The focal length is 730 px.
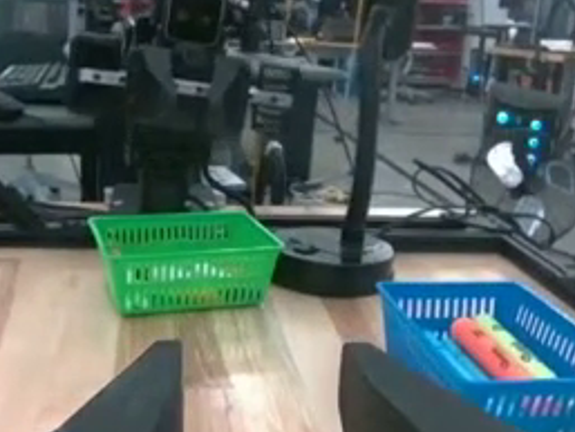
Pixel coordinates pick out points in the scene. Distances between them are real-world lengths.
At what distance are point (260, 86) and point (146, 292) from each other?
19.1 centimetres

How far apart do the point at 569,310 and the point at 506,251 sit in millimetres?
145

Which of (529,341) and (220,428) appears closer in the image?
(220,428)

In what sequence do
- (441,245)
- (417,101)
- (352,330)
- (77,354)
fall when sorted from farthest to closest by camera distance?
1. (417,101)
2. (441,245)
3. (352,330)
4. (77,354)

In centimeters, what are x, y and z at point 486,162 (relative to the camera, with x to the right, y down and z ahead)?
(94.3, -25.6, 366.1)

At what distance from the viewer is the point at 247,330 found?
22.79 inches

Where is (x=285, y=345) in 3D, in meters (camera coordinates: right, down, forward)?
(-0.003, 0.099, 0.554)

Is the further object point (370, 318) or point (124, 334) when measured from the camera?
point (370, 318)

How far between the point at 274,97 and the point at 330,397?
0.817 ft

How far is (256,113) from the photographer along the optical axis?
0.60 metres

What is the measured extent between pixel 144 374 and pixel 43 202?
0.71m

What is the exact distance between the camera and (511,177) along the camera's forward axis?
362.1cm

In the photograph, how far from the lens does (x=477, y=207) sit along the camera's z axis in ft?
3.00

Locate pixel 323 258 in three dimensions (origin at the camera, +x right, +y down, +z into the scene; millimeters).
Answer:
(30, 39, 673)

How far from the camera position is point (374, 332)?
595 millimetres

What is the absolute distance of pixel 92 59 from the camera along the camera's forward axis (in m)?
0.55

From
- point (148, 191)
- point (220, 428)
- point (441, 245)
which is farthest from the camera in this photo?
point (441, 245)

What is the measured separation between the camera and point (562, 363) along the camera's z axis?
1.604 feet

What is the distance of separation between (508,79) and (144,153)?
414.8 centimetres

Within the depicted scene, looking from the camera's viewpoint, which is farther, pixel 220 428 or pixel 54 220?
pixel 54 220

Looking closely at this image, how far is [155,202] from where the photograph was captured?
0.73 meters

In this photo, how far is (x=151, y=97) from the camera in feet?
1.78
